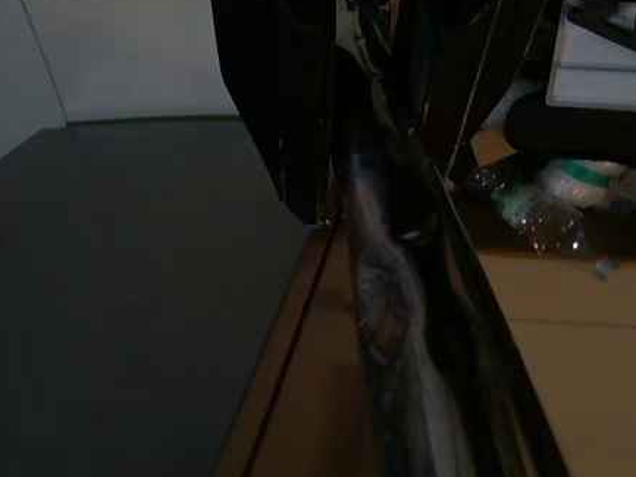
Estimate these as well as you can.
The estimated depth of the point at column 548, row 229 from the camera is 619 millimeters.
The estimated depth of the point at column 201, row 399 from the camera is 372 millimeters.
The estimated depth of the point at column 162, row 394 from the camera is 379 millimeters.
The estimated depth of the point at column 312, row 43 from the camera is 66 millimeters.
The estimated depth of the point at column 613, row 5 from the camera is 524 millimeters.
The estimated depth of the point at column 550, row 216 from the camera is 621 millimeters.
